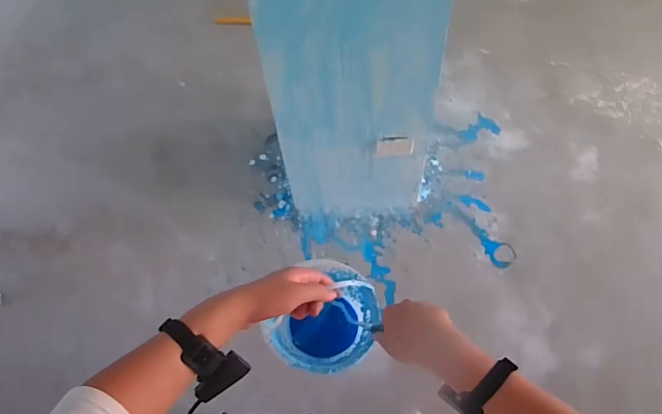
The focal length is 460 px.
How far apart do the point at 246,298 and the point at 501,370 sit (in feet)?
0.98

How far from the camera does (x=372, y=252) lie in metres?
1.74

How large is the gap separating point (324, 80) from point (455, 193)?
35.40 inches

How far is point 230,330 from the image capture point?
484 mm

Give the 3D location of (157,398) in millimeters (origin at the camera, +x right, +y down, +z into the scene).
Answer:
(-177, 208, 429)

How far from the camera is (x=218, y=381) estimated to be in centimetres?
48.5

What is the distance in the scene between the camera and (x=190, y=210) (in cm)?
189.8

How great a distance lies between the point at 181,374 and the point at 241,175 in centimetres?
154.2

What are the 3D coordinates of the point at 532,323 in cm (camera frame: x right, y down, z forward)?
(74.9, 46.1, 157.2)

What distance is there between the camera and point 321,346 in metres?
0.77

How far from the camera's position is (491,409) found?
44.9cm

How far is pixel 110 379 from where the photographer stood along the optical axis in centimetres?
40.9

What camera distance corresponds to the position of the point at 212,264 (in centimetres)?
177.4

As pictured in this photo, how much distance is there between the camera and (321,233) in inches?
70.96

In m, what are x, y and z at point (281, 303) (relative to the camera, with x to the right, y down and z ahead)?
(-0.054, 0.110, 0.507)
